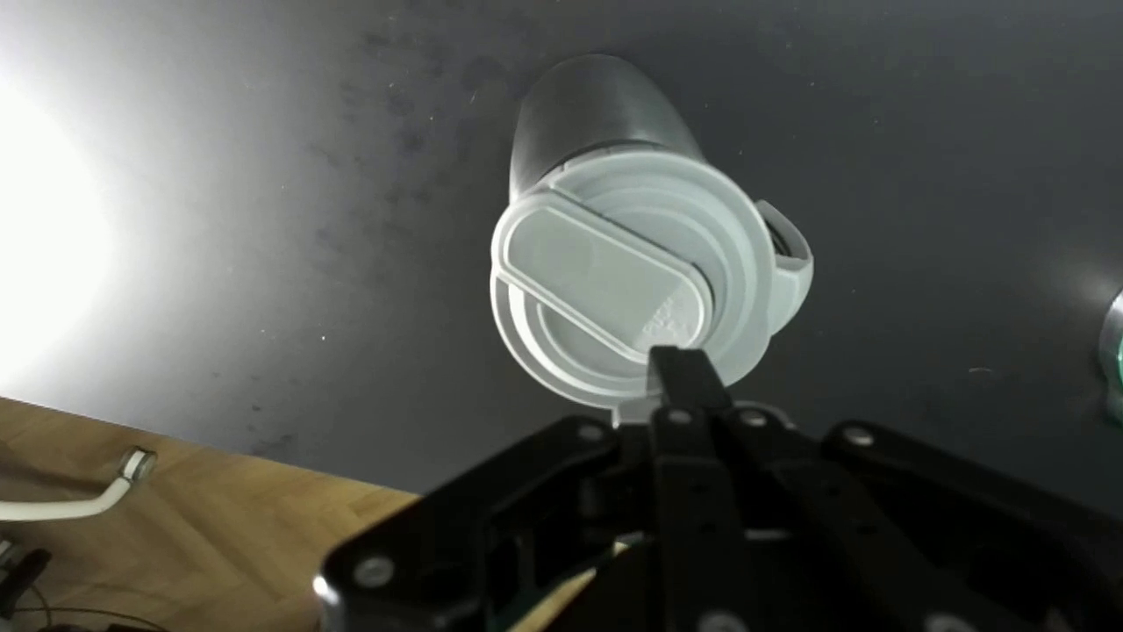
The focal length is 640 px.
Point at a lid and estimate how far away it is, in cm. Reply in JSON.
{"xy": [633, 255], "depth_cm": 18.9}
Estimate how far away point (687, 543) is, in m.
0.085
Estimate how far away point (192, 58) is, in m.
0.384
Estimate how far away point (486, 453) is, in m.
0.528
